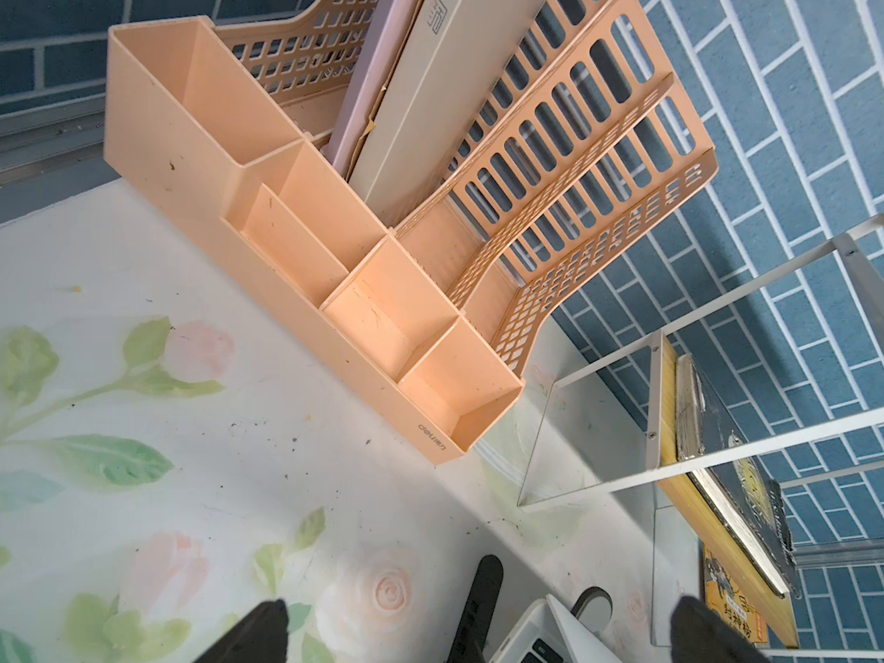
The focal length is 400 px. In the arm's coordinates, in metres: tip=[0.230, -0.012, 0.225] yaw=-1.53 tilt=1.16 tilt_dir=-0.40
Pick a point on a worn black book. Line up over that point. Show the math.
Worn black book: pixel (740, 491)
Going straight down, the gripper lands at: (222, 603)
Gap right in the image ~ 0.371 m
Gap up in the image ~ 0.086 m
Image right, in the arm's axes = (cos(yaw), sin(yaw)) = (cos(-1.53), sin(-1.53)) = (0.041, -0.999)
Image up, in the arm's axes = (-sin(yaw), cos(yaw)) = (0.999, 0.041)
Move = gap right * image right + gap up * image up = 0.371 * (0.041, -0.999) + 0.086 * (0.999, 0.041) = (0.101, -0.367) m
Target = tip + move = (0.230, -0.012) + (0.101, -0.367) = (0.331, -0.379) m
Distance to move = sqrt(0.101**2 + (-0.367)**2) = 0.381 m
Lined up before the move (within 0.02 m)? 0.381 >= 0.02, so no
